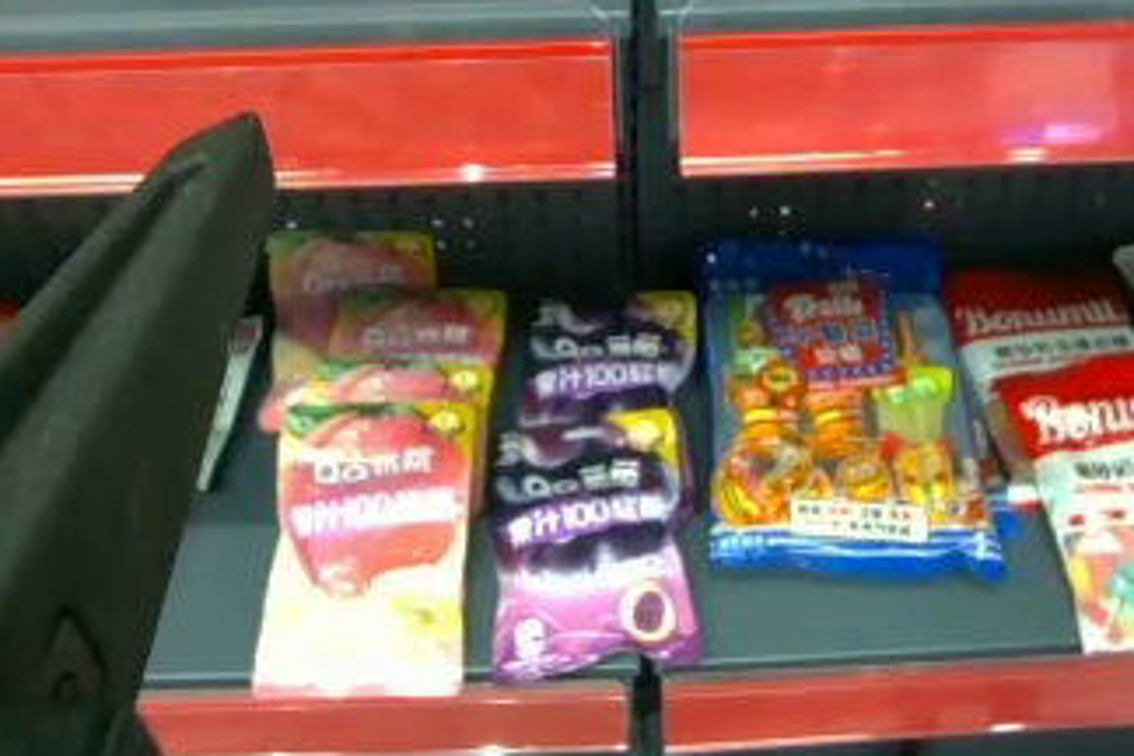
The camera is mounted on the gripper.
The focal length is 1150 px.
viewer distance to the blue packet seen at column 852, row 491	644 mm.
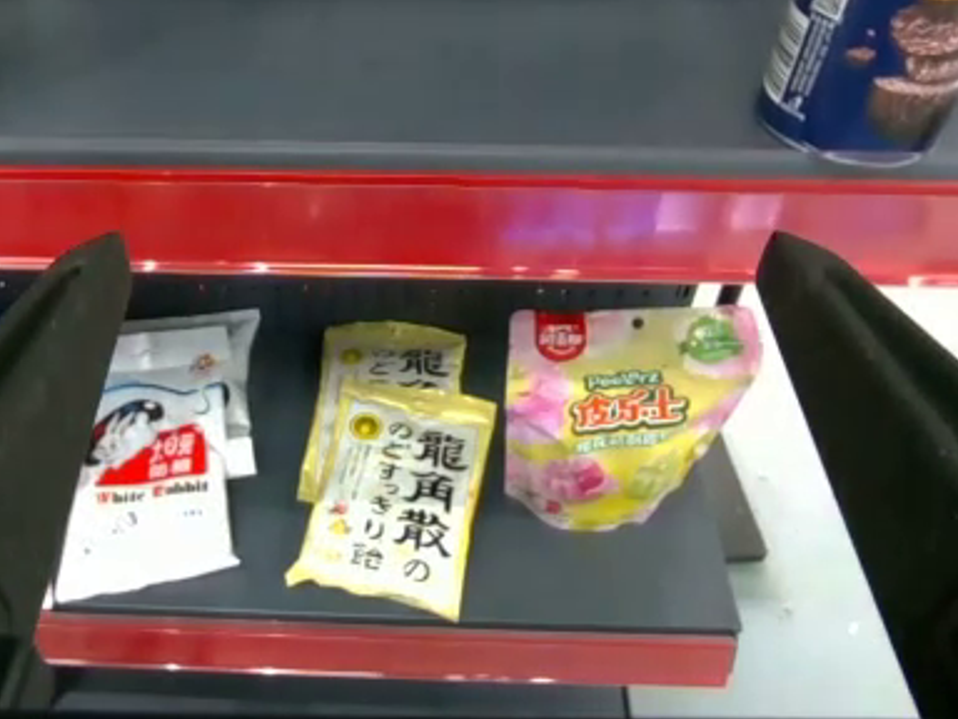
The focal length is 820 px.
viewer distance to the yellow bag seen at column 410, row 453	681 mm.
